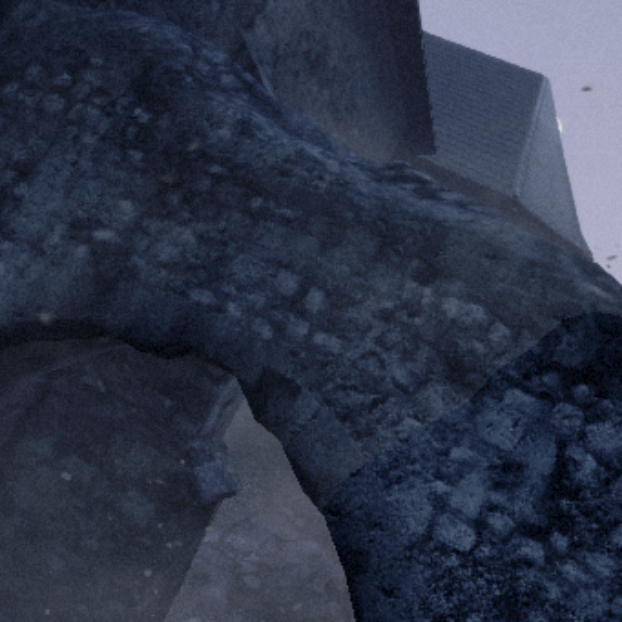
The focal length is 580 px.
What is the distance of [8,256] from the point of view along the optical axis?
272 cm

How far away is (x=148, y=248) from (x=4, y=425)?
2.28 meters

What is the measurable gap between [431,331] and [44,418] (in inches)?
122

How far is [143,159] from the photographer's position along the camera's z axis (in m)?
2.59

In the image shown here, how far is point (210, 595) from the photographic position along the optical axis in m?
6.43

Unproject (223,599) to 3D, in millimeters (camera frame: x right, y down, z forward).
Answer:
(-860, 2875, 6429)

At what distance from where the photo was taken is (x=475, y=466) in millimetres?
1939

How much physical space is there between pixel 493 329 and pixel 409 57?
7.02m

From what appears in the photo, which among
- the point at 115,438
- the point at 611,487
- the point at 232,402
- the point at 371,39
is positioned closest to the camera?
the point at 611,487

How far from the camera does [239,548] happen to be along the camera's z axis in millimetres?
8202

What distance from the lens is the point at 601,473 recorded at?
1823mm

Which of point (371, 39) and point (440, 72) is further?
point (440, 72)

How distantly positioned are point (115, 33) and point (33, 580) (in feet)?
11.0

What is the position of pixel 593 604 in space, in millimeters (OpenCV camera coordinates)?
(834, 846, 1773)

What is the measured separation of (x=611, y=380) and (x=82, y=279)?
82.1 inches

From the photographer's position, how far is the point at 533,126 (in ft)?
45.7

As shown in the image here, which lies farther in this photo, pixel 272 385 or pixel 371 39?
pixel 371 39

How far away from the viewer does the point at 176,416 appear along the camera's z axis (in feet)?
12.9

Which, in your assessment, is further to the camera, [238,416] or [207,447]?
[238,416]

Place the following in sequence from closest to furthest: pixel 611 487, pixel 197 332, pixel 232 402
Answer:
pixel 611 487
pixel 197 332
pixel 232 402

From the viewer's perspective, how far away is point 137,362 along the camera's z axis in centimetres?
404

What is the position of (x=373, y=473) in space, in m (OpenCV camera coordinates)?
(0.22, 0.53, 2.03)

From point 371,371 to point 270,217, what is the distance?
743 millimetres
